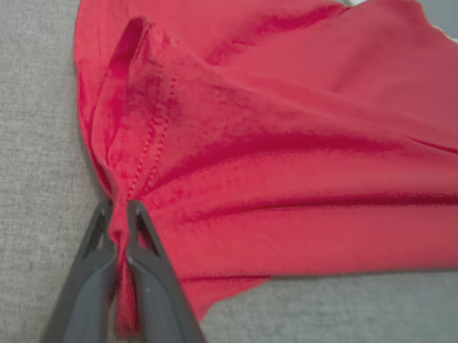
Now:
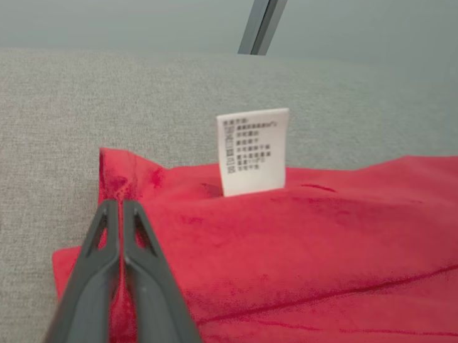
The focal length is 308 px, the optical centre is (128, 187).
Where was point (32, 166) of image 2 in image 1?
[24, 21]
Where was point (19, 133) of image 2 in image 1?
out of view
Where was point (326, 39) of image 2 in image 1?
out of view
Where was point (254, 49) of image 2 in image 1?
out of view
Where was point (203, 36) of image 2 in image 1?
out of view
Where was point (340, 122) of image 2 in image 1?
hidden
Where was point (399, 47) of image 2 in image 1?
hidden
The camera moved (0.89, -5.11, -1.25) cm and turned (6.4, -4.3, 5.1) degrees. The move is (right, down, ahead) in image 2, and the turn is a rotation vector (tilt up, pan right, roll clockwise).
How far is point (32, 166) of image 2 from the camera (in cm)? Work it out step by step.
Match in image 1: (24, 21)
Lens distortion: small
With the camera's turn undone = (24, 21) rotated by (-6.4, 4.3, -5.1) degrees = (42, 74)
Shift in y = 74 - 166 = -92 px
Pixels from centre = 74 - 187 = -113 px
Depth = (focal length * move down - pixels from centre * move ahead) / shift = (308 * (-5.11) - (-113) * (-1.25)) / (-92) = (-1573.88 - 141.25) / (-92) = -1715.13 / (-92) = 18.6 cm
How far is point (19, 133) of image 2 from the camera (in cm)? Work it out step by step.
Match in image 1: out of view, so can't triangulate
Estimated depth: about 20.3 cm
